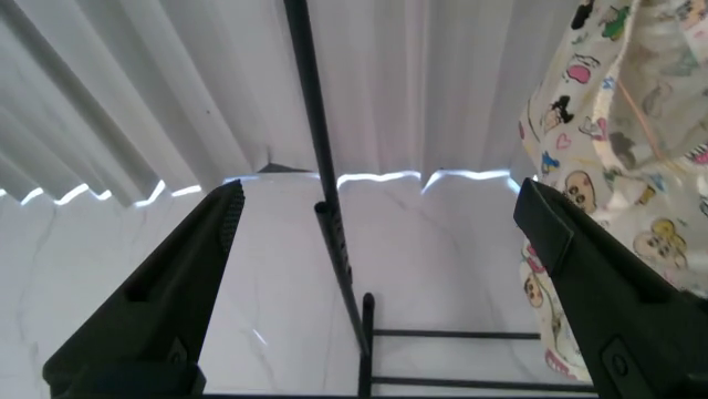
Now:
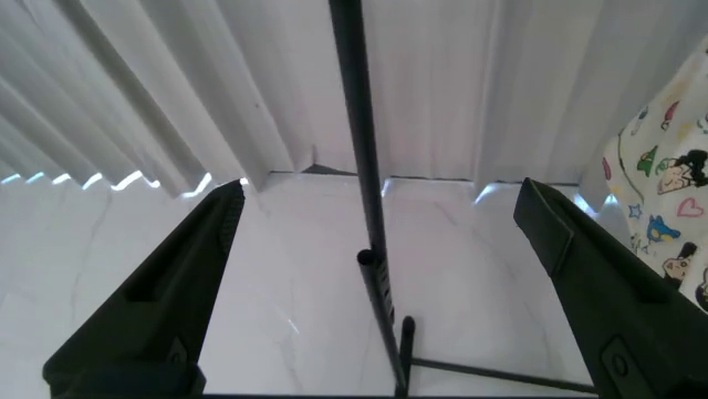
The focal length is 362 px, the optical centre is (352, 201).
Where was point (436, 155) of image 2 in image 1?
[382, 147]
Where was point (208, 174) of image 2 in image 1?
[161, 181]
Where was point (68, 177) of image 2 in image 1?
[4, 193]
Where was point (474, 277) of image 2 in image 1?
[424, 253]
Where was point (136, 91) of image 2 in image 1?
[83, 98]
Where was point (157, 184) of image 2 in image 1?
[107, 195]
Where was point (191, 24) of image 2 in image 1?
[140, 30]
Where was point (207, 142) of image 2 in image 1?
[160, 147]
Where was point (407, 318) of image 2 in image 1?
[367, 295]
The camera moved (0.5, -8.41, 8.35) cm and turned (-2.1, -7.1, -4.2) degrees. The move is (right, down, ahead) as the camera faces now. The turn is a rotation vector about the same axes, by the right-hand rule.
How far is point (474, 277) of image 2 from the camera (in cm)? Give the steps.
In image 1: (424, 253)
Lens distortion: small
With the camera's turn undone = (424, 253) rotated by (2.1, 7.1, 4.2) degrees = (468, 248)
Disparity in y = 248 - 277 = -29 px
Pixels from centre = 248 - 201 = 47 px
Depth = (focal length × move down - pixels from centre × move ahead) / disparity = (362 × (-8.41) - 47 × 8.35) / (-29) = (-3044.42 - 392.45) / (-29) = -3436.87 / (-29) = 118.5 cm
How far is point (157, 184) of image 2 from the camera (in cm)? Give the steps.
In image 1: (107, 195)
Lens distortion: small
With the camera's turn undone = (107, 195) rotated by (2.1, 7.1, 4.2) degrees = (169, 167)
Disparity in y = 167 - 184 = -17 px
Pixels from centre = 167 - 201 = -34 px
Depth = (focal length × move down - pixels from centre × move ahead) / disparity = (362 × (-8.41) - (-34) × 8.35) / (-17) = (-3044.42 - (-283.9)) / (-17) = -2760.52 / (-17) = 162.4 cm
